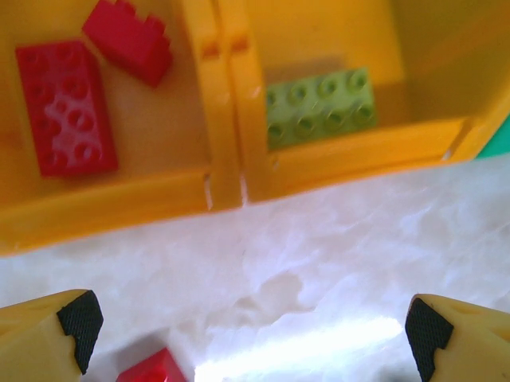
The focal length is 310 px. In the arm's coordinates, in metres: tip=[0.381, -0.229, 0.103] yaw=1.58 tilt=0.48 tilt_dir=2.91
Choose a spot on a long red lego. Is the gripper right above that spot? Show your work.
Long red lego: pixel (60, 77)
Where the gripper would land: (232, 254)
Offset right in the picture ≈ -0.086 m
Offset up in the picture ≈ 0.091 m
Picture right, in the arm's axes = (cos(yaw), sin(yaw)) = (cos(1.58), sin(1.58)) = (-0.009, 1.000)
Picture up, in the arm's axes = (-sin(yaw), cos(yaw)) = (-1.000, -0.009)
Move = offset right · picture right + offset up · picture up = -0.086 · (-0.009, 1.000) + 0.091 · (-1.000, -0.009) = (-0.090, -0.087) m
Target = tip + move = (0.381, -0.229) + (-0.090, -0.087) = (0.291, -0.316) m
Distance to move = √((-0.090)² + (-0.087)²) = 0.125 m
Lined up (within 0.02 m)? 0.125 ≥ 0.02, so no
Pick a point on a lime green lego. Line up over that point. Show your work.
Lime green lego: pixel (330, 105)
Where the gripper would land: (232, 254)
Offset right in the picture ≈ 0.048 m
Offset up in the picture ≈ 0.081 m
Picture right, in the arm's axes = (cos(yaw), sin(yaw)) = (cos(1.58), sin(1.58)) = (-0.009, 1.000)
Picture up, in the arm's axes = (-sin(yaw), cos(yaw)) = (-1.000, -0.009)
Move = offset right · picture right + offset up · picture up = 0.048 · (-0.009, 1.000) + 0.081 · (-1.000, -0.009) = (-0.081, 0.047) m
Target = tip + move = (0.381, -0.229) + (-0.081, 0.047) = (0.300, -0.182) m
Distance to move = √((-0.081)² + 0.047²) = 0.094 m
Lined up already (within 0.02 m)? 0.094 ≥ 0.02, so no
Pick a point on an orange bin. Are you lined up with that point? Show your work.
Orange bin: pixel (190, 137)
Where the gripper would land: (232, 254)
Offset right in the picture ≈ -0.024 m
Offset up in the picture ≈ 0.066 m
Picture right, in the arm's axes = (cos(yaw), sin(yaw)) = (cos(1.58), sin(1.58)) = (-0.009, 1.000)
Picture up, in the arm's axes = (-sin(yaw), cos(yaw)) = (-1.000, -0.009)
Move = offset right · picture right + offset up · picture up = -0.024 · (-0.009, 1.000) + 0.066 · (-1.000, -0.009) = (-0.066, -0.025) m
Target = tip + move = (0.381, -0.229) + (-0.066, -0.025) = (0.315, -0.254) m
Distance to move = √((-0.066)² + (-0.025)²) = 0.071 m
Lined up (within 0.02 m)? 0.071 ≥ 0.02, so no
